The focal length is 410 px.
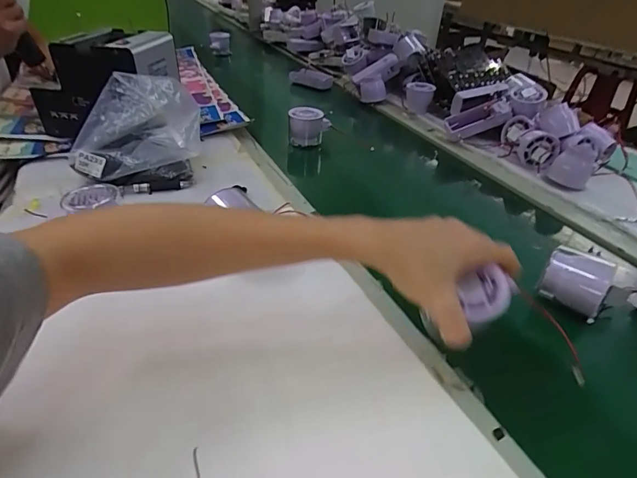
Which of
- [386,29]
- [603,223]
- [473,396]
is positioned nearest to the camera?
[473,396]

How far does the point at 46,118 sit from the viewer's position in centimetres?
65.5

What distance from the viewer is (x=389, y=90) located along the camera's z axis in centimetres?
90.6

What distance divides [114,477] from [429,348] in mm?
250

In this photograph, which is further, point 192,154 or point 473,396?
point 192,154

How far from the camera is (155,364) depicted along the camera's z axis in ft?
1.038

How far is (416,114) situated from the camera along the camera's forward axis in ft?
2.724

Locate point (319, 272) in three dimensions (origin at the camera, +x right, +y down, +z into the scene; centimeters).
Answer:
(0.1, 3.1, 38.9)

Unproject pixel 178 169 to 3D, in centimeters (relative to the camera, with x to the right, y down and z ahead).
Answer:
(-18.8, -9.4, 55.4)

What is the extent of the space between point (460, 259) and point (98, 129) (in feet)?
1.563

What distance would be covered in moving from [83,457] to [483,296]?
0.969 feet

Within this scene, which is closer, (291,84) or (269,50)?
(291,84)

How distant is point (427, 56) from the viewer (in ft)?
2.764

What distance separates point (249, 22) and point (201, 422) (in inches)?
70.51

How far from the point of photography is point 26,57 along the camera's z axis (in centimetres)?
72.4

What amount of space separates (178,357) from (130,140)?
0.345 meters

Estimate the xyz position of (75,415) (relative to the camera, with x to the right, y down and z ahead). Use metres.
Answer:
(-0.164, 0.119, 0.277)

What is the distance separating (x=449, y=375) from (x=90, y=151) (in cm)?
49.7

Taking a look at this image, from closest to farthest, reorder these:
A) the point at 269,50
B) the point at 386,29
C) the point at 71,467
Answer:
the point at 71,467, the point at 386,29, the point at 269,50

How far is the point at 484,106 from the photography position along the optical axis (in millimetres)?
716

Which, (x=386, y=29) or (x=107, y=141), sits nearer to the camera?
(x=107, y=141)

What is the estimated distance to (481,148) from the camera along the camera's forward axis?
0.693m

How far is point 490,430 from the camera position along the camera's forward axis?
29.8 cm
